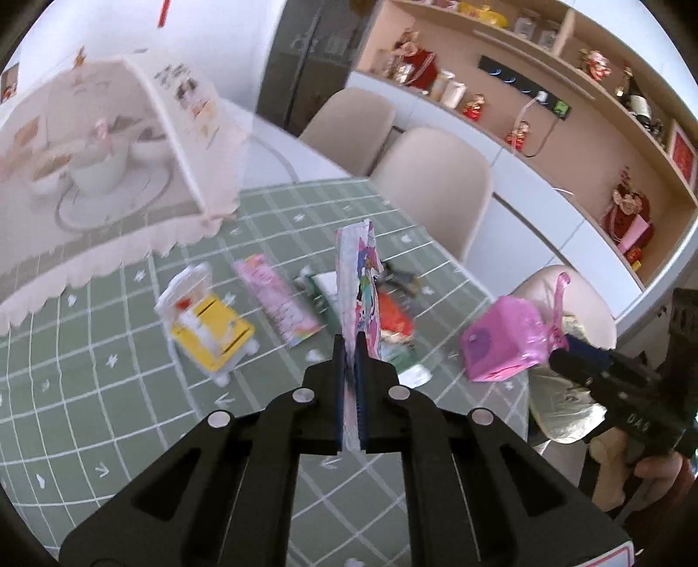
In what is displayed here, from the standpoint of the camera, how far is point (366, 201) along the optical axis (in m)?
0.486

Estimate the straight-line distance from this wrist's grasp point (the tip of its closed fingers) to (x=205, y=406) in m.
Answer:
0.150

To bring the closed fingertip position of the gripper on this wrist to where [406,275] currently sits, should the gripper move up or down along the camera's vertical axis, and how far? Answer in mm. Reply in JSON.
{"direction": "up", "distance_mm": 38}

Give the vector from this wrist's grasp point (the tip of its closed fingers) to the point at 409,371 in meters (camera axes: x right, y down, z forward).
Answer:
(0.061, 0.055, 0.113)

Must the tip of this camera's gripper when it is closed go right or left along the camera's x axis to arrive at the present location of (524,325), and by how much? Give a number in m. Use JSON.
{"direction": "right", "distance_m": 0.195}

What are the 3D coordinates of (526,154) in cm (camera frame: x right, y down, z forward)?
(83.3, -57.4, 93.5)

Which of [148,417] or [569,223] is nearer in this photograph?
[148,417]

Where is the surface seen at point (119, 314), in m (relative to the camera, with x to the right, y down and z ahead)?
(-0.231, 0.037, 0.198)

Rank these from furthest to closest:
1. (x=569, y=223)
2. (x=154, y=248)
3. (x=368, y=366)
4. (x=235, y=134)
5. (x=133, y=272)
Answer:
(x=569, y=223) > (x=235, y=134) > (x=154, y=248) > (x=133, y=272) > (x=368, y=366)

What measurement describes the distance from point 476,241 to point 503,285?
0.227m

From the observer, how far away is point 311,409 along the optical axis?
0.073m

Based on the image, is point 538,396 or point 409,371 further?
point 538,396

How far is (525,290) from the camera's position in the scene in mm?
417

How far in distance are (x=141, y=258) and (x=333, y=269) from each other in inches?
9.61

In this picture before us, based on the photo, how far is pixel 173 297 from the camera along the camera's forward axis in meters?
0.174

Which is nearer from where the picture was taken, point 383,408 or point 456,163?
point 383,408

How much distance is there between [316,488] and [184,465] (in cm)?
17.9

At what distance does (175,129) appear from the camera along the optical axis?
0.254 meters

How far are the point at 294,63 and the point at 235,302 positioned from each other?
1705 mm

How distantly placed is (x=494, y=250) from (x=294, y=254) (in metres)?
0.946

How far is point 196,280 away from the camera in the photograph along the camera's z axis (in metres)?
0.193

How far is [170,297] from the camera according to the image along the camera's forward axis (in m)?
0.169

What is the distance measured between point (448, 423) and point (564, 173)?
134.1cm

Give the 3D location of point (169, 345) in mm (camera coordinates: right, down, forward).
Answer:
(-164, 63, 205)

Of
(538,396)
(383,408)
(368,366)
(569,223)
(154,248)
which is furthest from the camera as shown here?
(569,223)

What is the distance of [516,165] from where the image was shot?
2.597ft

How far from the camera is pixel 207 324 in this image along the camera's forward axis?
206 mm
